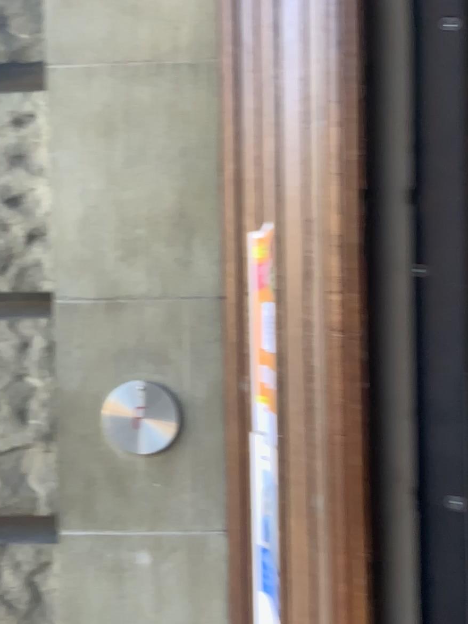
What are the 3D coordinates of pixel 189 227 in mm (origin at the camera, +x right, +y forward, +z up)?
(-97, 1839, 181)

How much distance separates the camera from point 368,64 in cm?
53

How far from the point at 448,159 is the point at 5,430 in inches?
62.1

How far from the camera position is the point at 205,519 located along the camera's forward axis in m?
1.84

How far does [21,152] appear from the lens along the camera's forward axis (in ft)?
6.29

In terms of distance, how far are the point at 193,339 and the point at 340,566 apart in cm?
129

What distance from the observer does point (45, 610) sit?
1914mm

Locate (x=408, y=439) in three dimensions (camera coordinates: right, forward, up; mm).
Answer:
(106, 522, -77)

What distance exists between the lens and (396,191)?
517 millimetres

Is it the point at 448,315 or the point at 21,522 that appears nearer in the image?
the point at 448,315

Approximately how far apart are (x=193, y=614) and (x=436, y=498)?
4.70 feet

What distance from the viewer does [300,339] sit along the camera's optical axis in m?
0.69

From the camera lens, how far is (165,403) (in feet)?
6.02

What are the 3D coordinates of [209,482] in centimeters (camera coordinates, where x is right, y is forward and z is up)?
(-5, 183, -37)

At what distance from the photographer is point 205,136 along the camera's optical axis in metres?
1.84

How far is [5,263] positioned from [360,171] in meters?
1.52

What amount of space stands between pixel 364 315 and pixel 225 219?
0.46 m

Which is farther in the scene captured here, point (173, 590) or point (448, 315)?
point (173, 590)

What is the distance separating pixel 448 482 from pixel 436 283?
12 cm

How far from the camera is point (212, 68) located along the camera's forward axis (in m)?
1.73
